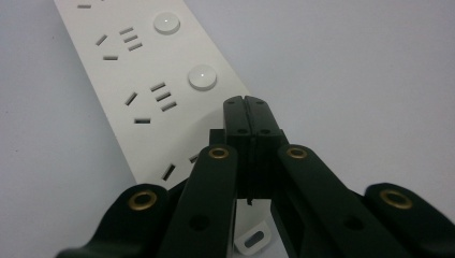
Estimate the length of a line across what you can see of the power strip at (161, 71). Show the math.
Real size ≈ 6.7 cm
Endpoints: (100, 100), (215, 47)
Size in the image = sqrt((215 - 100)^2 + (100 - 47)^2) = 127 px
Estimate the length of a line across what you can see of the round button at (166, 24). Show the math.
Real size ≈ 1.4 cm
Endpoints: (153, 24), (179, 24)
Size in the image = 179 - 153 = 26 px
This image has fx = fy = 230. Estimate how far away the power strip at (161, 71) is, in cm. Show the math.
Distance from the camera = focal length * real size / size in the image = 230 * 6.7 / 127 = 12.1 cm
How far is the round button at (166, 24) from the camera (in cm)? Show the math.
Distance from the camera = focal length * real size / size in the image = 230 * 1.4 / 26 = 12.4 cm
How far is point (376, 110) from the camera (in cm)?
15.5
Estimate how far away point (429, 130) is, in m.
0.15
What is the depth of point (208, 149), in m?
0.08
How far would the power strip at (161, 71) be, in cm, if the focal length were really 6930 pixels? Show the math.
Distance from the camera = focal length * real size / size in the image = 6930 * 6.7 / 127 = 365.6 cm
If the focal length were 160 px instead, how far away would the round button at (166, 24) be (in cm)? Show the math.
Distance from the camera = focal length * real size / size in the image = 160 * 1.4 / 26 = 8.6 cm
